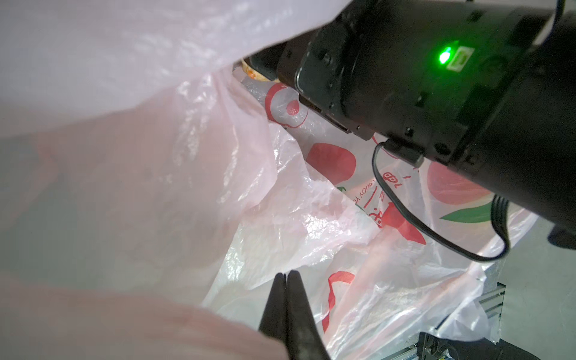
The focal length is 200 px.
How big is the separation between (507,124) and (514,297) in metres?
0.815

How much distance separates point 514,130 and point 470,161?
14 millimetres

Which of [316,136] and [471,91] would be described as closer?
[471,91]

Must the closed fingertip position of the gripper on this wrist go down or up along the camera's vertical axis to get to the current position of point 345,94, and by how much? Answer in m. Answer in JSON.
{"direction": "up", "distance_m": 0.087}

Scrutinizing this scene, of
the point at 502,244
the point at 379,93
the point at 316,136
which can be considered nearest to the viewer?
the point at 379,93

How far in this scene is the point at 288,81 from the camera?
0.285ft

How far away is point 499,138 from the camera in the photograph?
63mm

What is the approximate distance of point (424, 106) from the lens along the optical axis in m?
0.076

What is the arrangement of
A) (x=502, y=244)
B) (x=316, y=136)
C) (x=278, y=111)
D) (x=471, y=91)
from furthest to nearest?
1. (x=316, y=136)
2. (x=278, y=111)
3. (x=502, y=244)
4. (x=471, y=91)

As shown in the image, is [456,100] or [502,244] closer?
[456,100]

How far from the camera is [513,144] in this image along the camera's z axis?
62 mm

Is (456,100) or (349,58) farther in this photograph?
(349,58)

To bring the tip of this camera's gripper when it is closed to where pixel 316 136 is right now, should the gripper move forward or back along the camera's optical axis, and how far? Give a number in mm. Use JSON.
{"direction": "forward", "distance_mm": 130}

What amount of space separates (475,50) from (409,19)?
25 millimetres

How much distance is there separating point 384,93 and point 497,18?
36 millimetres

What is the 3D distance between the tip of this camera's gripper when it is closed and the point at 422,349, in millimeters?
448

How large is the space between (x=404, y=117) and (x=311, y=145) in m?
0.142

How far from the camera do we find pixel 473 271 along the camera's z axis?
153 mm

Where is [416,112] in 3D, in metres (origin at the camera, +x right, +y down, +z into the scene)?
(0.050, -0.022, 0.078)

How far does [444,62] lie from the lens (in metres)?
0.070

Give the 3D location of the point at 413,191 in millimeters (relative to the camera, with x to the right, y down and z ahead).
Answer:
(116, 17, 185)

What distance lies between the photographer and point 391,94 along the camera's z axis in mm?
84

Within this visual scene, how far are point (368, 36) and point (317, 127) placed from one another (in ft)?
0.450

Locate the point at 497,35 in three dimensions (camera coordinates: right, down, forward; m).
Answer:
(0.064, -0.039, 0.061)

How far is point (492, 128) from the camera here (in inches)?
2.53

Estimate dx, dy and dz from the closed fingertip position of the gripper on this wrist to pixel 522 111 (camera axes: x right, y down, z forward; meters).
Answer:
(0.070, -0.067, -0.035)

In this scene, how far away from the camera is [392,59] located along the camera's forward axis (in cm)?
8.2
